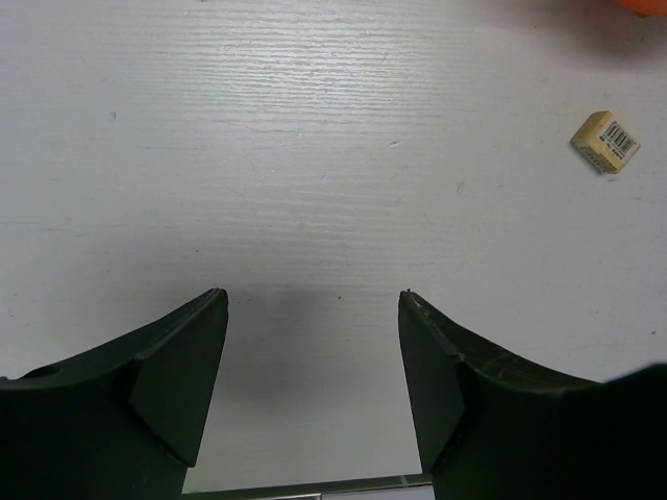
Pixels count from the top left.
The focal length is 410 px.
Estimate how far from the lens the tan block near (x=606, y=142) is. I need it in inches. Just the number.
9
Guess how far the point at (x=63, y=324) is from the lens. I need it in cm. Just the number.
23
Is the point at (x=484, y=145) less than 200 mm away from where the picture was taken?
no
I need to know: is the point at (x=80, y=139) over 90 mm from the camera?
yes
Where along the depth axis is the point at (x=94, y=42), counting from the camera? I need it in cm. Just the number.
20
